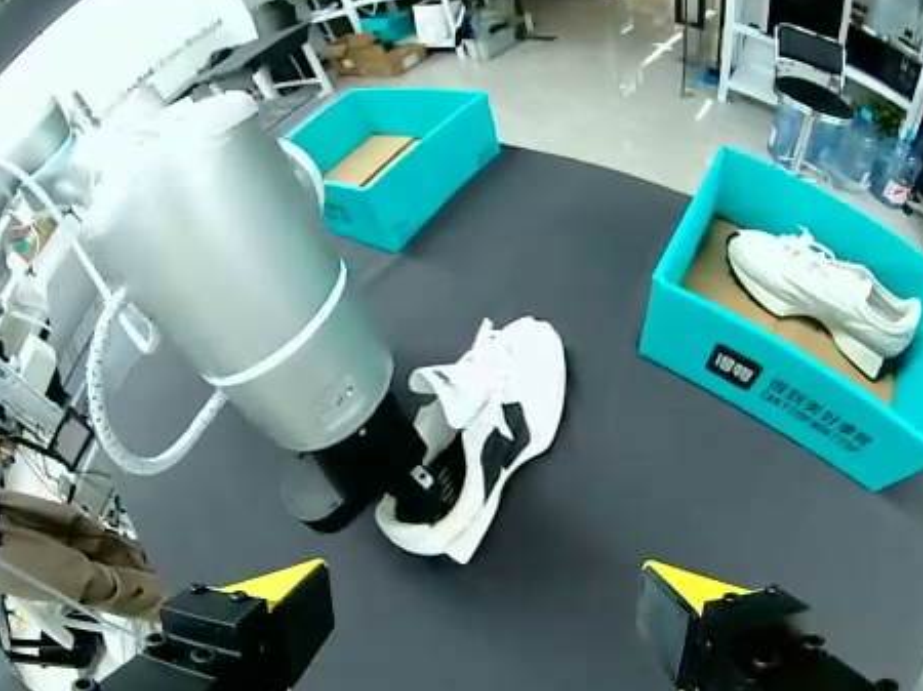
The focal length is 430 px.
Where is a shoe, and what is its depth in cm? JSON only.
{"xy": [503, 404], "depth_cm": 44.6}
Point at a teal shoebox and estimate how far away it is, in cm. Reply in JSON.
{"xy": [835, 400], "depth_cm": 31.8}
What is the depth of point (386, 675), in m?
0.411
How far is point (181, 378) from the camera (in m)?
0.662
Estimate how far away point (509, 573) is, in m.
0.433
